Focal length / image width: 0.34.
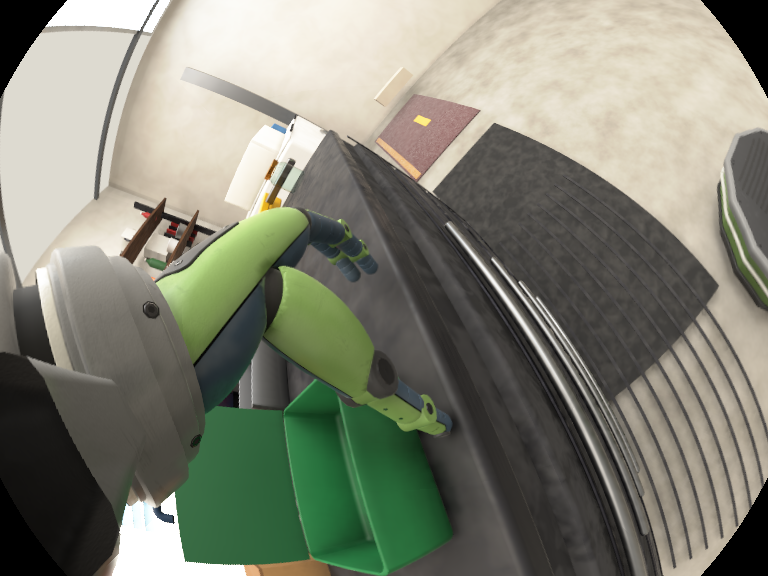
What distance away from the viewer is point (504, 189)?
3.906 ft

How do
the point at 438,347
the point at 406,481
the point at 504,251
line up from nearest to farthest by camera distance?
1. the point at 406,481
2. the point at 438,347
3. the point at 504,251

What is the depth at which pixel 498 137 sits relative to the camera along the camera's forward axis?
1.295 metres

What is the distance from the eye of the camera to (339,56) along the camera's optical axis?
6.821 feet

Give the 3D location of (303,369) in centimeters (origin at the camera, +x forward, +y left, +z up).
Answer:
(8.6, 2.9, -2.9)

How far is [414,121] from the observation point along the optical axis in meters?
2.158

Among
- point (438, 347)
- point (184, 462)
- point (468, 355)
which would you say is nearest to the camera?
point (184, 462)

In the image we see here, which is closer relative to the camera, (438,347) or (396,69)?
(438,347)

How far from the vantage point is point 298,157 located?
137.2cm

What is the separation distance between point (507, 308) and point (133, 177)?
430.1 centimetres

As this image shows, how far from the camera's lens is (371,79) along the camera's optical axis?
7.811ft

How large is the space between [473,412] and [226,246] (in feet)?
0.533

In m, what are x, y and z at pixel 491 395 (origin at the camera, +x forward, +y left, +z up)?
(0.199, -0.094, -0.094)

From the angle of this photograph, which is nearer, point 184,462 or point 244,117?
point 184,462

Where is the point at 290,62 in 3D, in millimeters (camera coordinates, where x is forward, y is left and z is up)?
(1979, 1051, 2535)

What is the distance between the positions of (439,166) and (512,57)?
1283 millimetres

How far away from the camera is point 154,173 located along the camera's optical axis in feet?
7.316

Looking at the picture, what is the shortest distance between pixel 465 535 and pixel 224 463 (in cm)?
18.5

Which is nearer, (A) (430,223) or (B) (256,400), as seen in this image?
(B) (256,400)

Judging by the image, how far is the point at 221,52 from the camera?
1587 millimetres

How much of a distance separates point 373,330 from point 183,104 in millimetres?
3610

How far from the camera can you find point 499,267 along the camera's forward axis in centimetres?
49.6

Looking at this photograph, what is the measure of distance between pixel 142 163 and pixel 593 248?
176.39 inches
